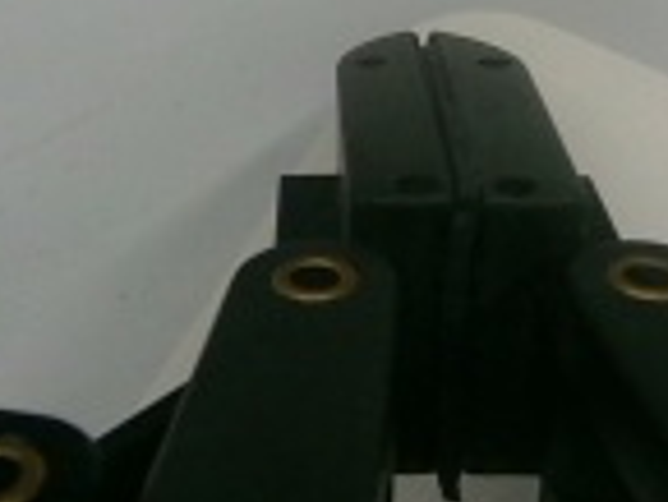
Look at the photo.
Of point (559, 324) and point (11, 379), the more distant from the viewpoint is point (11, 379).
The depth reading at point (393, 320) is 72 mm.
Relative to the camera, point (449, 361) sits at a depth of 85 mm.
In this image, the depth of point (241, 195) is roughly 145 mm.
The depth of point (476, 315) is 83 mm.
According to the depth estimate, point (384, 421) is 64 mm from the camera.
